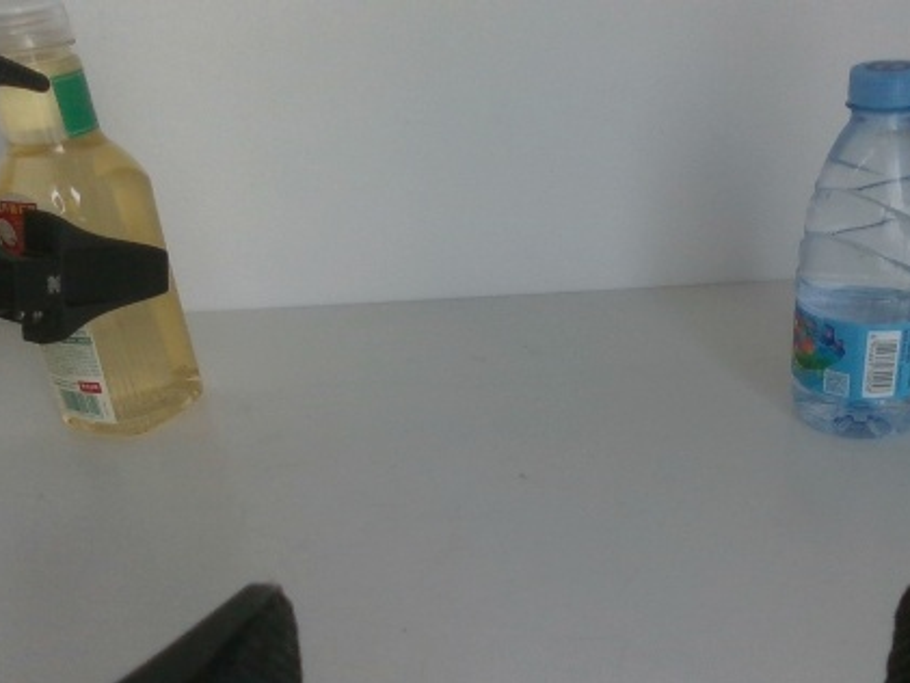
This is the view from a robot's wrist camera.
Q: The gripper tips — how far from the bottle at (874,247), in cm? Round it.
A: about 34 cm
